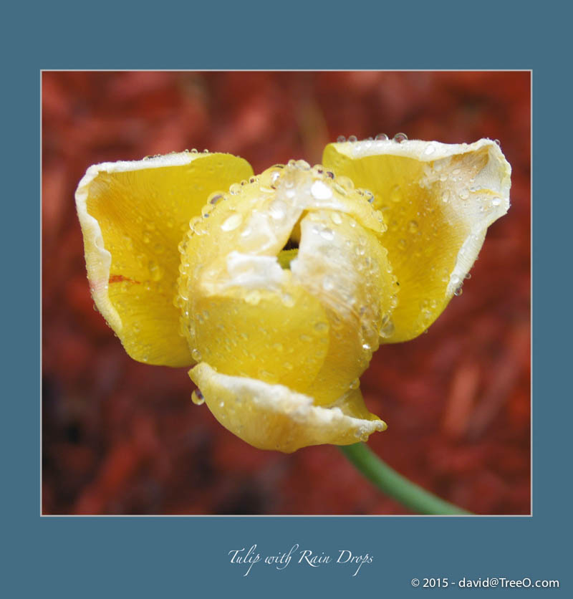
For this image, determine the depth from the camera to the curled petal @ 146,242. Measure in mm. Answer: 231
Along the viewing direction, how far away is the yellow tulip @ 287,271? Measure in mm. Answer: 203
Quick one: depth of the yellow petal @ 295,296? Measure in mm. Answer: 201
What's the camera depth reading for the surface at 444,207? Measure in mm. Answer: 221
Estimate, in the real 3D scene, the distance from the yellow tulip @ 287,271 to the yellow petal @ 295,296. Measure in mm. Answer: 5
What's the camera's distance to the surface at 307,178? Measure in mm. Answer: 210
